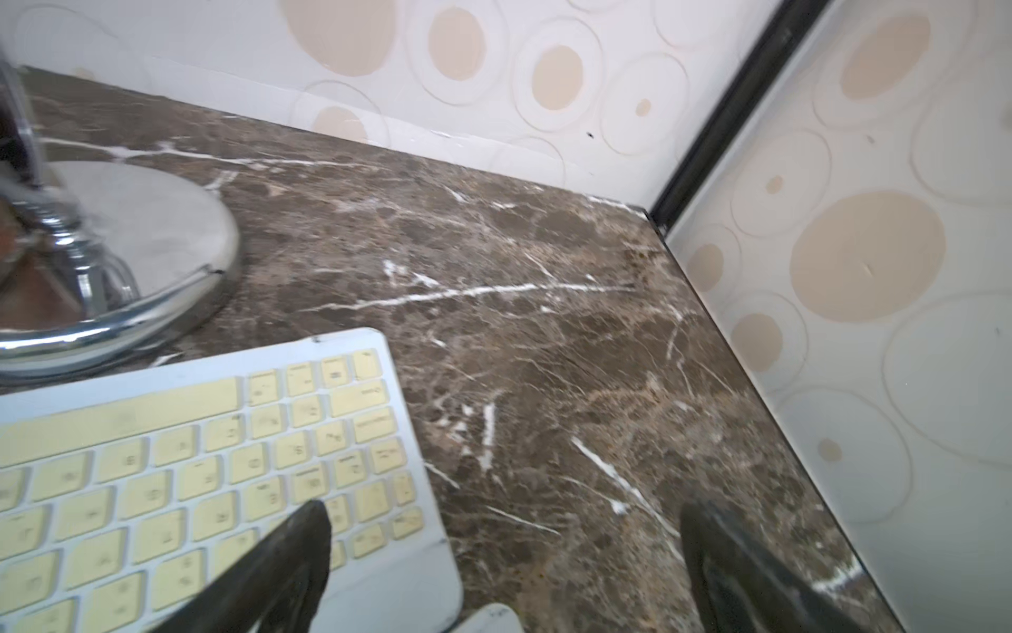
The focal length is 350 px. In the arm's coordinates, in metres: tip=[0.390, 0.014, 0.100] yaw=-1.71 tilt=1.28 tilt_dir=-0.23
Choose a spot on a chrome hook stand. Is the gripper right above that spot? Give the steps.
Chrome hook stand: pixel (126, 262)
Where the gripper would land: (453, 585)
Gap right in the picture ≈ -0.189 m
Gap up in the picture ≈ 0.115 m
Picture right, in the arm's axes = (cos(yaw), sin(yaw)) = (cos(-1.71), sin(-1.71)) = (-0.139, -0.990)
Picture up, in the arm's axes = (-sin(yaw), cos(yaw)) = (0.990, -0.139)
Move = gap right × picture right + gap up × picture up = -0.189 × (-0.139, -0.990) + 0.115 × (0.990, -0.139) = (0.140, 0.171) m
Goal = tip + move = (0.390, 0.014) + (0.140, 0.171) = (0.530, 0.185) m
Distance to move = √(0.140² + 0.171²) = 0.221 m
Lined up (within 0.02 m)? 0.221 ≥ 0.02, so no
